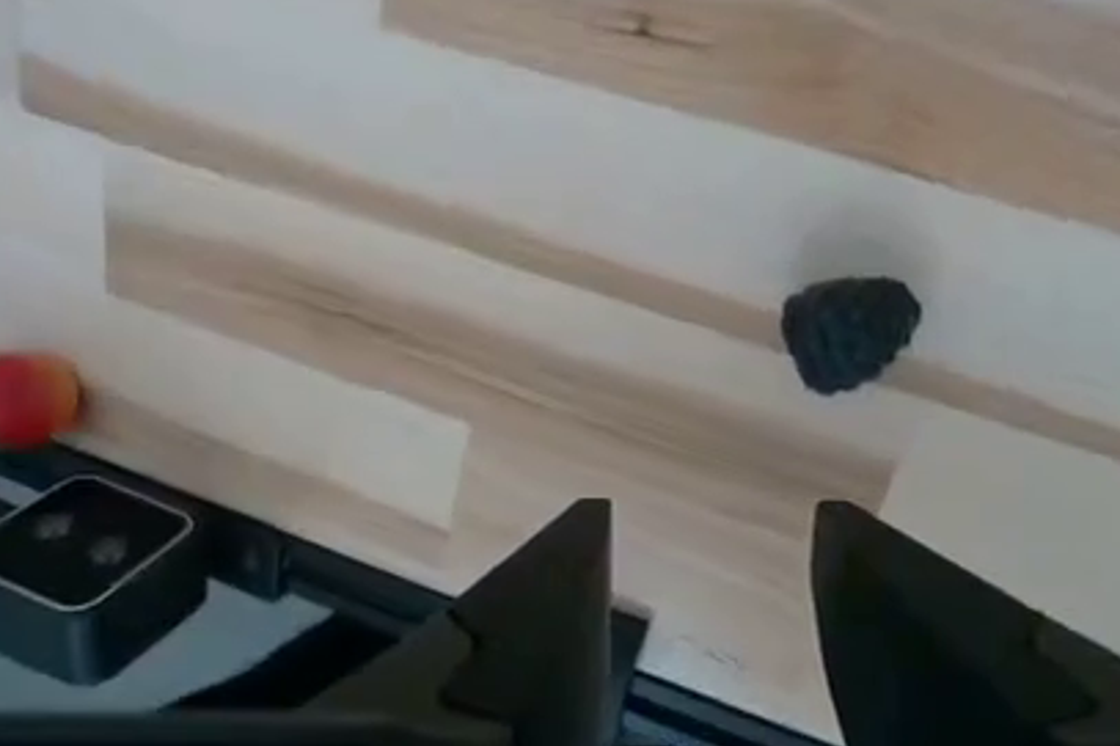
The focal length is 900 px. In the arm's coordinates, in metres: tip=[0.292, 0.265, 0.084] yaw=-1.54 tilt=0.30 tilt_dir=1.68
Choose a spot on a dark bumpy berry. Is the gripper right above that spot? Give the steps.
Dark bumpy berry: at (848, 337)
Going straight down, the gripper lands at: (798, 338)
Gap right in the image ≈ 0.009 m
Gap up in the image ≈ 0.001 m
Image right, in the arm's axes = (cos(yaw), sin(yaw)) = (cos(-1.54), sin(-1.54)) = (0.031, -1.000)
Image up, in the arm's axes = (-sin(yaw), cos(yaw)) = (1.000, 0.031)
Move = gap right * image right + gap up * image up = 0.009 * (0.031, -1.000) + 0.001 * (1.000, 0.031) = (0.001, -0.009) m
Target = tip + move = (0.292, 0.265) + (0.001, -0.009) = (0.293, 0.256) m
Distance to move = sqrt(0.001^2 + (-0.009)^2) = 0.009 m
Lined up (within 0.02 m)? 0.009 < 0.02, so yes
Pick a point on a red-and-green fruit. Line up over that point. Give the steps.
Red-and-green fruit: at (9, 397)
Going straight down, the gripper lands at: (798, 338)
Gap right in the image ≈ -0.215 m
Gap up in the image ≈ -0.038 m
Image right, in the arm's axes = (cos(yaw), sin(yaw)) = (cos(-1.54), sin(-1.54)) = (0.031, -1.000)
Image up, in the arm's axes = (-sin(yaw), cos(yaw)) = (1.000, 0.031)
Move = gap right * image right + gap up * image up = -0.215 * (0.031, -1.000) + (-0.038) * (1.000, 0.031) = (-0.045, 0.214) m
Target = tip + move = (0.292, 0.265) + (-0.045, 0.214) = (0.247, 0.479) m
Distance to move = sqrt((-0.045)^2 + 0.214^2) = 0.219 m
Already lined up (within 0.02 m)? 0.219 >= 0.02, so no
